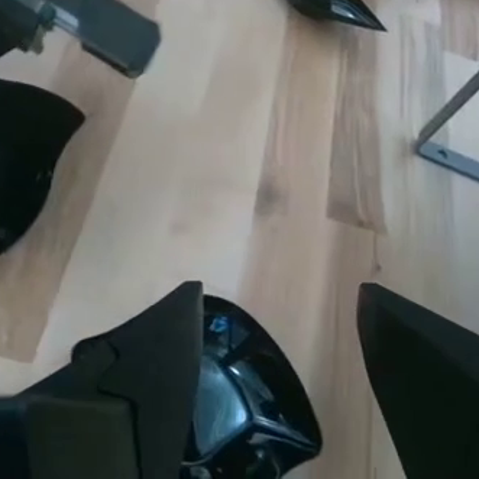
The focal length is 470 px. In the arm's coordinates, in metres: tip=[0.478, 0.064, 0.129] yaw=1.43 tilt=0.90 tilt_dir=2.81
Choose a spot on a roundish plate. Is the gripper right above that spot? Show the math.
Roundish plate: at (251, 391)
Going straight down, the gripper lands at: (195, 394)
Error right in the picture ≈ 0.021 m
Error up in the picture ≈ -0.002 m
Picture right, in the arm's axes = (cos(yaw), sin(yaw)) = (cos(1.43), sin(1.43)) = (0.140, 0.990)
Picture up, in the arm's axes = (-sin(yaw), cos(yaw)) = (-0.990, 0.140)
Move = error right × picture right + error up × picture up = 0.021 × (0.140, 0.990) + (-0.002) × (-0.990, 0.140) = (0.005, 0.021) m
New position = tip + move = (0.478, 0.064) + (0.005, 0.021) = (0.483, 0.085) m
Distance to move = √(0.005² + 0.021²) = 0.022 m
Lined up (within 0.02 m)? 0.022 ≥ 0.02, so no
